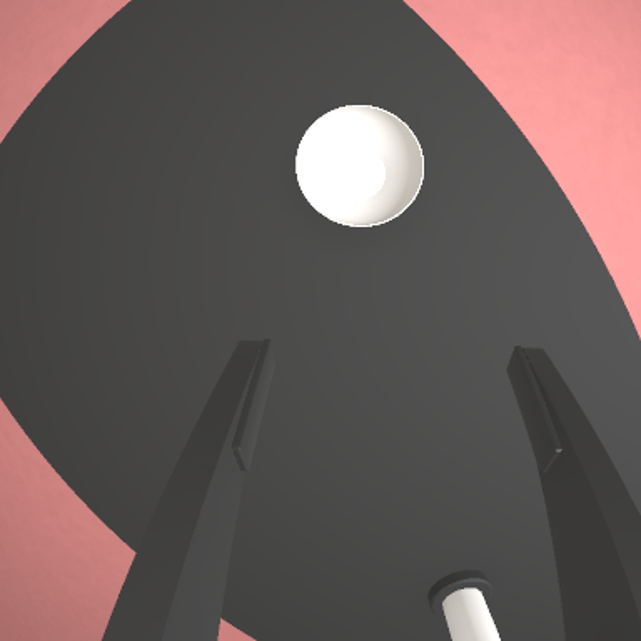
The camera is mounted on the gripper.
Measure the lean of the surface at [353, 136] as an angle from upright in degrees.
about 48 deg
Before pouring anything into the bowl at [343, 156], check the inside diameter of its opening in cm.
about 10 centimetres
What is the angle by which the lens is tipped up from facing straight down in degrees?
about 10 deg
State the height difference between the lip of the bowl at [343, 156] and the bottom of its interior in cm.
about 4 centimetres
